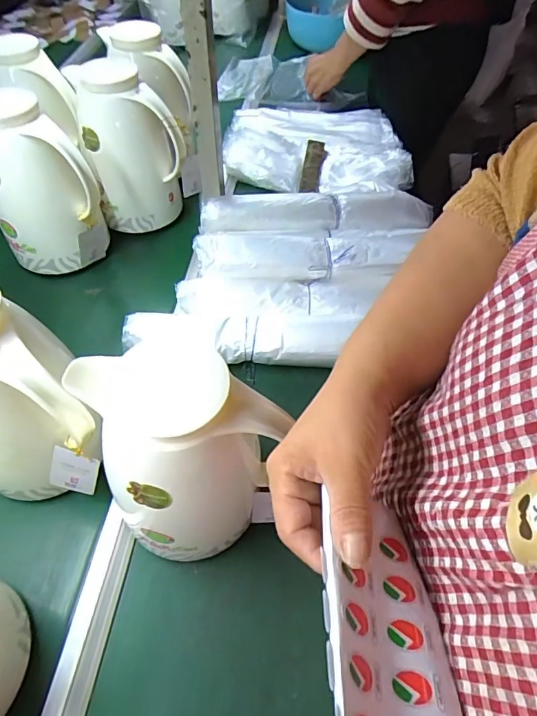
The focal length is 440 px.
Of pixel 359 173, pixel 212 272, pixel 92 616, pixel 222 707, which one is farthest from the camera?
pixel 359 173

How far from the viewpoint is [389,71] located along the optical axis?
110.8cm

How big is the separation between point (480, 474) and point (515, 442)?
0.030 m

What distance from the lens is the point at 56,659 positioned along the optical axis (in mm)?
450

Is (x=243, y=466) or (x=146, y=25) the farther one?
(x=146, y=25)

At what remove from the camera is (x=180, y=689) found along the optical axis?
42.6cm

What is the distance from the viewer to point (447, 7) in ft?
3.061

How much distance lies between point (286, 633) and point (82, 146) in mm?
755

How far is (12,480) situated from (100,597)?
16.0 cm

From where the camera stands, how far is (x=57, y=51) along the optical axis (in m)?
1.378

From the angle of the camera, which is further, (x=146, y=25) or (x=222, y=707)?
(x=146, y=25)

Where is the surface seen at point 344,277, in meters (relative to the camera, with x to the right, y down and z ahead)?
(0.118, -0.125, 0.683)

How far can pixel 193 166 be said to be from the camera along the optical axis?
767 mm

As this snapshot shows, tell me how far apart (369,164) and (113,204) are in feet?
1.704

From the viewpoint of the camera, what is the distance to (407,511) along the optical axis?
0.878 ft

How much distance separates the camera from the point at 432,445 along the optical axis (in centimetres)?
27.0

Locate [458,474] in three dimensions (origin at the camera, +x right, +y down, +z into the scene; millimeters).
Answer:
(104, 64, 242)

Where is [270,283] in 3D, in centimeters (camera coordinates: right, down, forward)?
(0.3, -11.5, 67.9)

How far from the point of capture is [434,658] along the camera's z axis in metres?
0.222

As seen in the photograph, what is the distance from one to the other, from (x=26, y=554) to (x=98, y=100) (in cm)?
63.5

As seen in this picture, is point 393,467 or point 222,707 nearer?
point 393,467

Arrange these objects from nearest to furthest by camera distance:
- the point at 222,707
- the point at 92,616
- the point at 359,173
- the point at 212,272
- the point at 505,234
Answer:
the point at 505,234 → the point at 222,707 → the point at 92,616 → the point at 212,272 → the point at 359,173

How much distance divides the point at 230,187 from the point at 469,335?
81.6 centimetres
